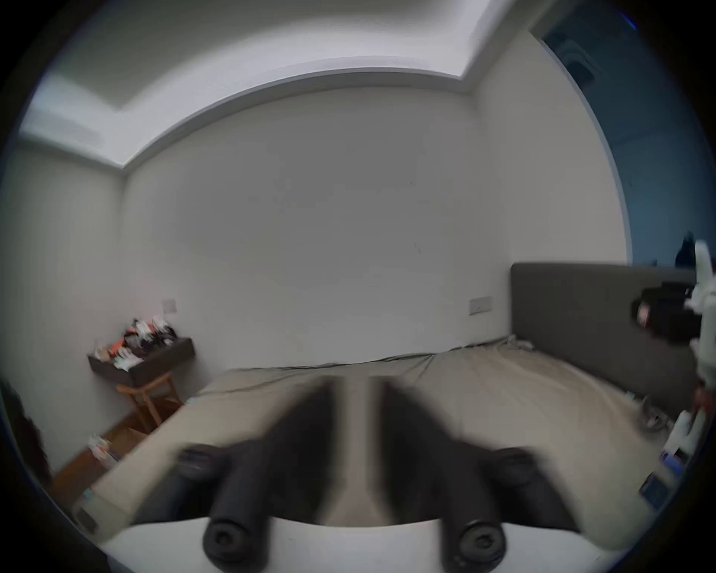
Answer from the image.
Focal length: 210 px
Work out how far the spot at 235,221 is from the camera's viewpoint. 1.127 metres.
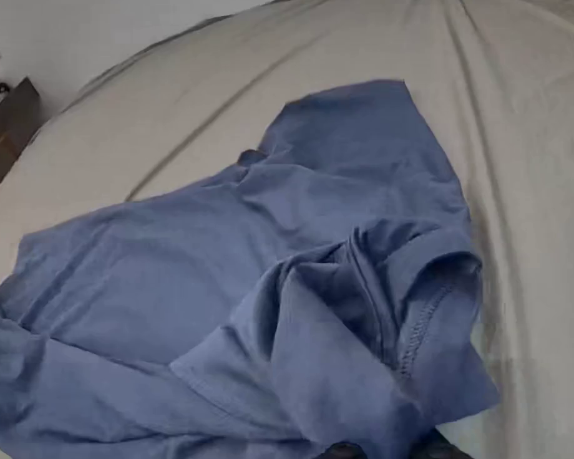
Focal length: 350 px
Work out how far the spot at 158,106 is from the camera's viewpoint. 0.692 metres.
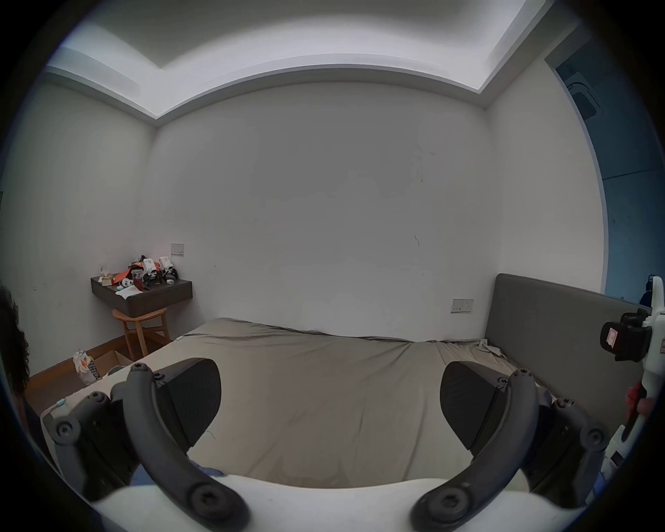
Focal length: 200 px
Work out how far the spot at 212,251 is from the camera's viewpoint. 1.260 metres.
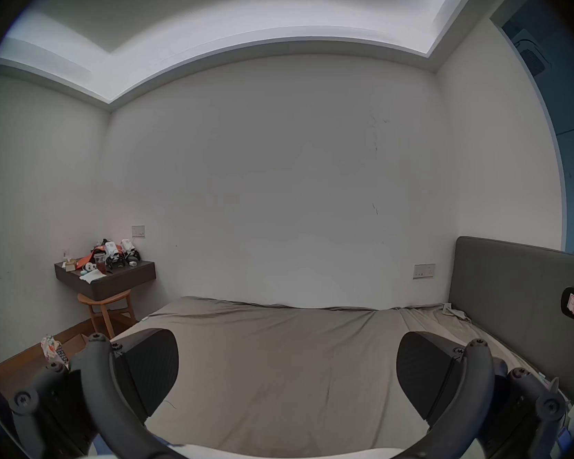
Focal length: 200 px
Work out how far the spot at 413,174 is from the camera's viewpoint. 1.064 metres.
